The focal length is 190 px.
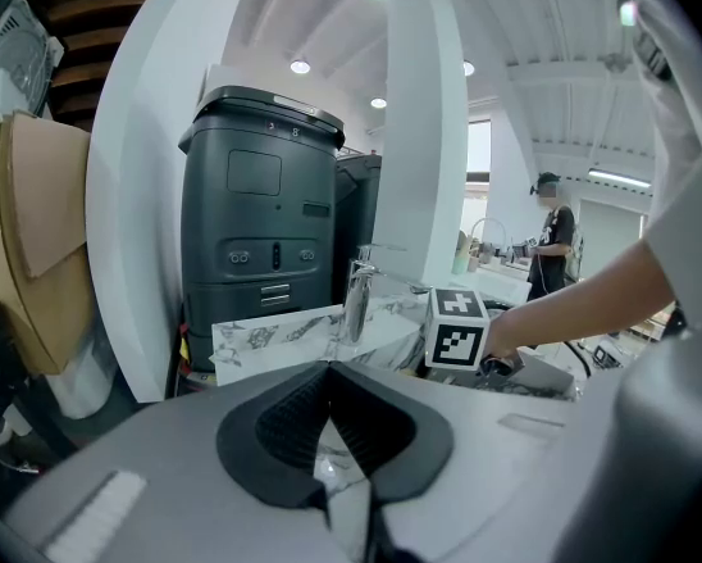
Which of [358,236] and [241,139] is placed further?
[358,236]

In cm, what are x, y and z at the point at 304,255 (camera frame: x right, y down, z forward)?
(-16.3, -9.0, 65.6)

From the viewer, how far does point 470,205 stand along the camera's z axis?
17.099 feet

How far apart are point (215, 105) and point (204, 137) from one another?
0.313 feet

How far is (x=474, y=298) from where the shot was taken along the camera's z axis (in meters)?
0.225

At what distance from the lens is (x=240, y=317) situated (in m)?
0.554

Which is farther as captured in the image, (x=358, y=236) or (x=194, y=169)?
(x=358, y=236)

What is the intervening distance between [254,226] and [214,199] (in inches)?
5.36

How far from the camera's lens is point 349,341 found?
0.336 metres

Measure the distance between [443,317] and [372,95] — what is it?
736.5 cm

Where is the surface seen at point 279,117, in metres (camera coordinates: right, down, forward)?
(-0.203, -0.490, 0.440)

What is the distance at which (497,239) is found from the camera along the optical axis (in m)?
4.345

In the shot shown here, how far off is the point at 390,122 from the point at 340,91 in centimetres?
600.8

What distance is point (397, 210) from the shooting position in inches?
24.35

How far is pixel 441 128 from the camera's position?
444 mm

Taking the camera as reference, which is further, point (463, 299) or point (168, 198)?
point (168, 198)

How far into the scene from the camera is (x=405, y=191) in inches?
22.96

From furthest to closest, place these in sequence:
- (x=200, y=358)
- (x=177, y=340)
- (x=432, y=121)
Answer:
(x=177, y=340) > (x=200, y=358) > (x=432, y=121)

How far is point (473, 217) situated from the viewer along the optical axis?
5210 millimetres

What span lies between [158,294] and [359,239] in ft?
2.996

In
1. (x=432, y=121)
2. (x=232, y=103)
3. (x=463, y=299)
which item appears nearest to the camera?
(x=463, y=299)

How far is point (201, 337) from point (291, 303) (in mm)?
330

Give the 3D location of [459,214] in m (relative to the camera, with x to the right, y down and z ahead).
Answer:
(0.380, -0.227, 0.612)
